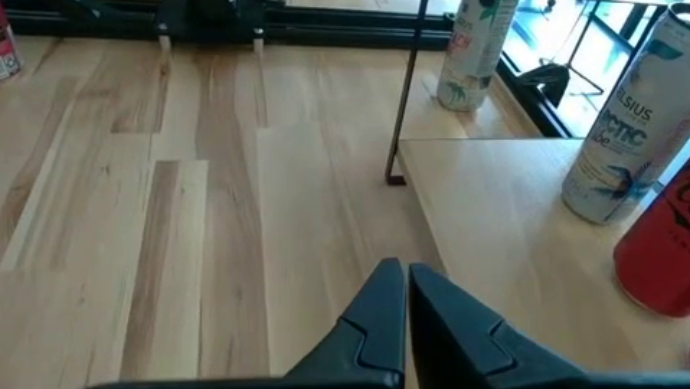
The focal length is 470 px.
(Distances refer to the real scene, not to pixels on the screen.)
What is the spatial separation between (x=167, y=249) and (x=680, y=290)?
349 millimetres

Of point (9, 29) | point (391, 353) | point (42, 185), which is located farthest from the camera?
point (9, 29)

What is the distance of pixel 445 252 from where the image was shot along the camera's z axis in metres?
0.322

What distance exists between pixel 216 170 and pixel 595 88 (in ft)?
8.493

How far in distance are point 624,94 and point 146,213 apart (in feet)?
1.190

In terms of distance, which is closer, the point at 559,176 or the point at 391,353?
the point at 391,353

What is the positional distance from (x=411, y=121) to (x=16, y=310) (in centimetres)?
38.3

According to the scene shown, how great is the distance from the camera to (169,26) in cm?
54.9

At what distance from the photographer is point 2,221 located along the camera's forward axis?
1.173ft

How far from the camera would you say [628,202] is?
0.334m

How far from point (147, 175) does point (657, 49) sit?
392mm

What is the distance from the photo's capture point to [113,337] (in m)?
0.301

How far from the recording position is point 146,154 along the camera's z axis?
16.83 inches

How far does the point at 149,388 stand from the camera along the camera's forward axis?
35mm

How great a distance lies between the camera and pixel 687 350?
11.05 inches

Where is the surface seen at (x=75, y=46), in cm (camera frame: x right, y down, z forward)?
(-30.4, -16.7, 54.4)

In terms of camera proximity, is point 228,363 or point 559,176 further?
point 559,176

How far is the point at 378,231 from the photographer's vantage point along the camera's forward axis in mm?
392

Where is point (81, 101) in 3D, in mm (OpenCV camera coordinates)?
(-258, -91, 472)

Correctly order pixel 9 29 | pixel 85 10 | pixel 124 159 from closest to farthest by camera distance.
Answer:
pixel 124 159, pixel 9 29, pixel 85 10

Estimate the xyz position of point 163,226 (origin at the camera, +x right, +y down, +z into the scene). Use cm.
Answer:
(-14.0, 2.5, 37.0)

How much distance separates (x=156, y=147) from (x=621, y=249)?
39.2 cm
